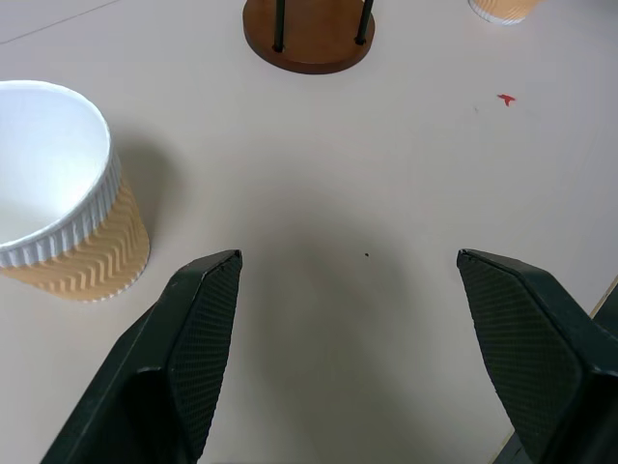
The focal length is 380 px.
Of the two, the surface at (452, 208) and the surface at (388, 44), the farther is the surface at (388, 44).
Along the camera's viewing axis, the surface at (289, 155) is 25.6 cm out.
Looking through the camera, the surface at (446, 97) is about 28.7 cm away.
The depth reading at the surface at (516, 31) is 32.9 cm.
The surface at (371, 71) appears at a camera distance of 29.5 cm.
